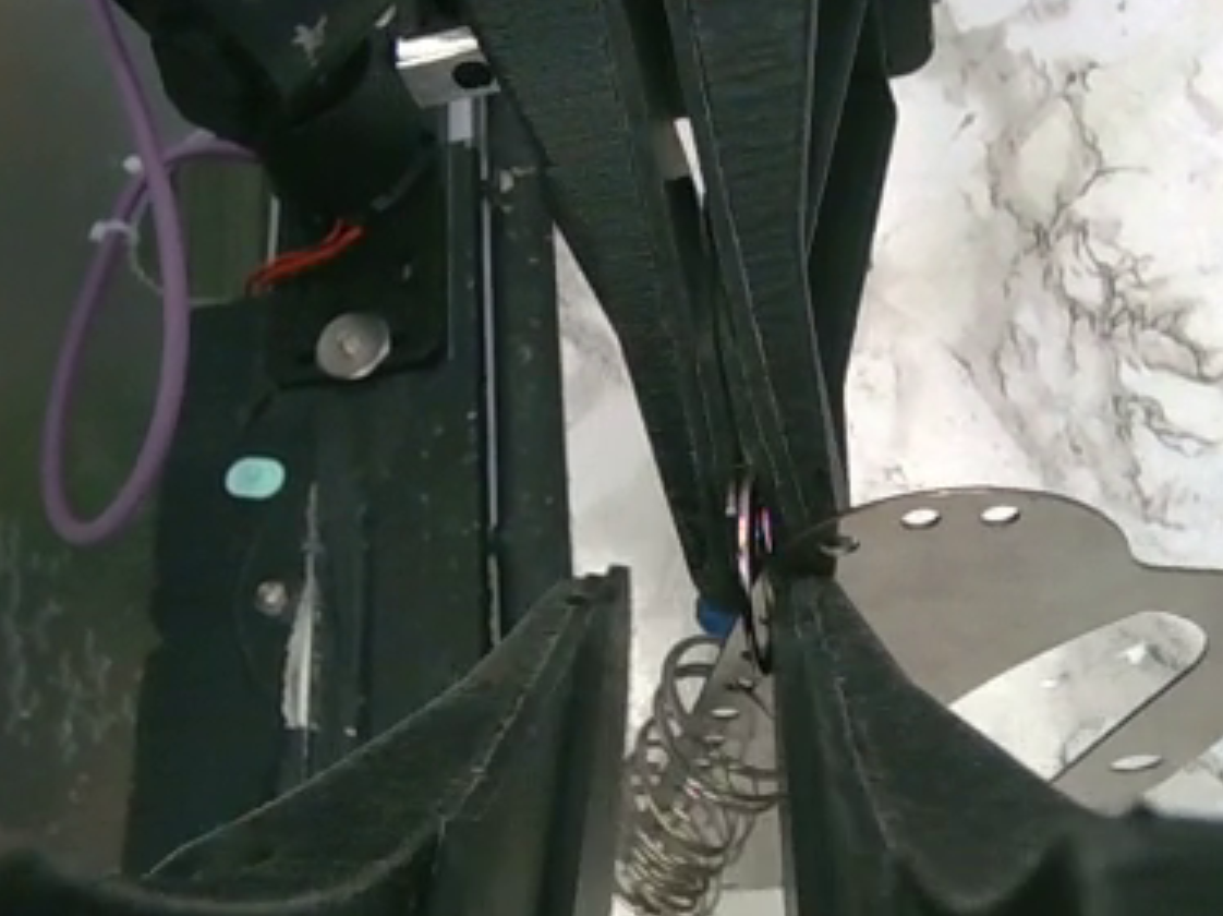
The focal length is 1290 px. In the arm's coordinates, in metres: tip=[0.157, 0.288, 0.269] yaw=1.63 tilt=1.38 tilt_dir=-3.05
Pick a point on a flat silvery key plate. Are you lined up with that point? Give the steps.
Flat silvery key plate: at (1067, 610)
Where the gripper would land if lowered straight down: (698, 605)
Gap right in the picture ≈ 0.046 m
Gap up in the picture ≈ 0.012 m
Picture right, in the arm's axes = (cos(yaw), sin(yaw)) = (cos(1.63), sin(1.63)) = (-0.059, 0.998)
Picture up, in the arm's axes = (-sin(yaw), cos(yaw)) = (-0.998, -0.059)
Move = gap right × picture right + gap up × picture up = 0.046 × (-0.059, 0.998) + 0.012 × (-0.998, -0.059) = (-0.015, 0.045) m
Goal = tip + move = (0.157, 0.288) + (-0.015, 0.045) = (0.142, 0.333) m
Length of the move = √((-0.015)² + 0.045²) = 0.047 m
Lined up (within 0.02 m)? 0.047 ≥ 0.02, so no
